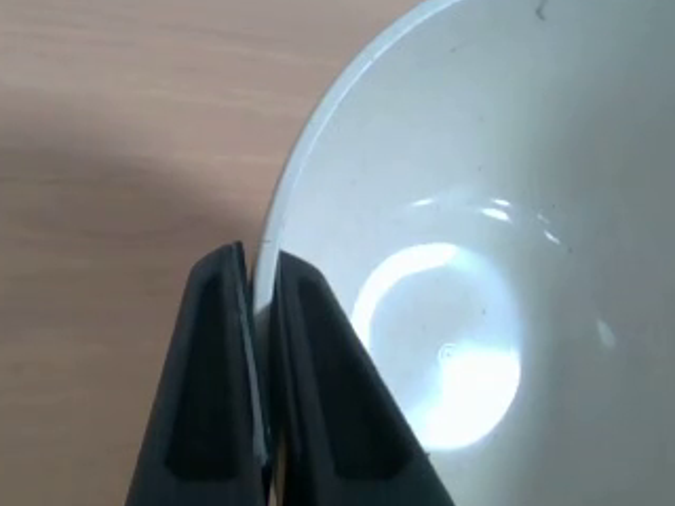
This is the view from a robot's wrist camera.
Of the surface at column 260, row 104 and the surface at column 34, row 152, the more distant from the viewpoint is the surface at column 260, row 104.
Along the camera's viewing axis, the surface at column 509, row 28 is 14.6 centimetres out.
Relative to the surface at column 300, row 327, the surface at column 51, row 53 is further back by 14.5 centimetres.
From the viewpoint of this photo, the surface at column 642, row 441 is 17.3 centimetres away.
Relative to the camera, the surface at column 517, row 232 sits at a depth of 18.0 centimetres.
A straight line from the surface at column 517, row 232 to the surface at column 51, row 53 would be 17.3 centimetres long.
